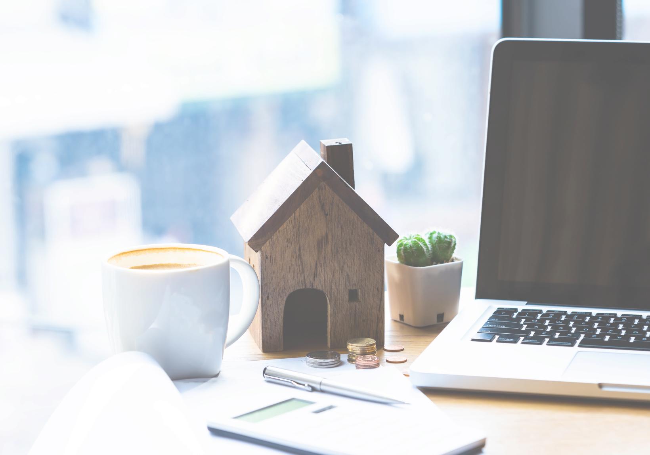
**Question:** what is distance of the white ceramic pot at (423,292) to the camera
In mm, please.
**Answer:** 703mm.

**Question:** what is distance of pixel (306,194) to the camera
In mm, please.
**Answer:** 634mm.

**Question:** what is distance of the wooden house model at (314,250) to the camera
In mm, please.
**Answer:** 643mm.

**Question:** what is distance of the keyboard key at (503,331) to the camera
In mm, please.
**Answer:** 616mm.

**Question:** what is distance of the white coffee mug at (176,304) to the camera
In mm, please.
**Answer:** 567mm.

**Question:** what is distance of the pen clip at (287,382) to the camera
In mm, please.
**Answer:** 577mm.

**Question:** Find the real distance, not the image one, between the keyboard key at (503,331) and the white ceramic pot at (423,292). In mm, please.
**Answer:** 103mm.

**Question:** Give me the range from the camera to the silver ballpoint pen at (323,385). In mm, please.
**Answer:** 561mm.

